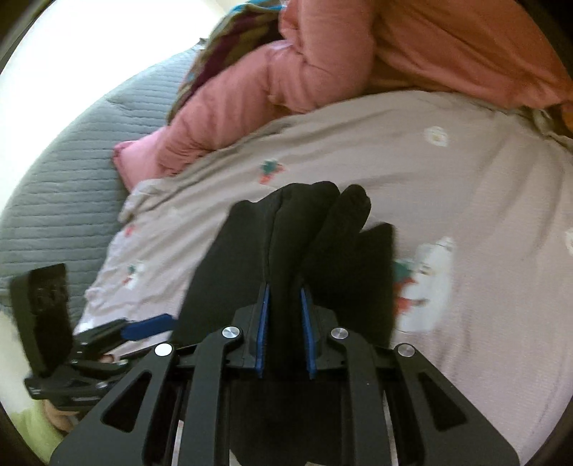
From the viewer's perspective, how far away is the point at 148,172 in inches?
26.34

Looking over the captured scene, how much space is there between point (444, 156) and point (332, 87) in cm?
22.3

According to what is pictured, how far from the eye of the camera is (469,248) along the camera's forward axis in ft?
0.500

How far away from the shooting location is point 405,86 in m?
0.303

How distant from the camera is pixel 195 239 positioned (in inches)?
15.18

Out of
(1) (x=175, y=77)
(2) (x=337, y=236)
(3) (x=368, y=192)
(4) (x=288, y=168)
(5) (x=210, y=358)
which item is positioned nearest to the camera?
(5) (x=210, y=358)

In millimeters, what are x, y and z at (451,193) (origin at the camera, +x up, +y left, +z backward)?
(47, -185, -189)

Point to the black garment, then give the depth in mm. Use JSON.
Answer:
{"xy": [297, 233], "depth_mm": 140}

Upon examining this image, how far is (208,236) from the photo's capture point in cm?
37.0

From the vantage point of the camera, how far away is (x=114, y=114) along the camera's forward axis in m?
0.699

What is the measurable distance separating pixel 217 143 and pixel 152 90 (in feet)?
2.917

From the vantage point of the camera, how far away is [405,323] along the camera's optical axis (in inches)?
6.21

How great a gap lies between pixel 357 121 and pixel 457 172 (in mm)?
196

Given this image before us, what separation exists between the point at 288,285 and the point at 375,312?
0.091m

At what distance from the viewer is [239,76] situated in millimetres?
379

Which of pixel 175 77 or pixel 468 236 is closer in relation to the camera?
pixel 468 236

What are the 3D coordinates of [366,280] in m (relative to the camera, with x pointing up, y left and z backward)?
(-0.039, -0.072, -0.182)

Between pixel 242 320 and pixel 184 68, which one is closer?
pixel 242 320

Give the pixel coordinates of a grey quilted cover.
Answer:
(61, 172)
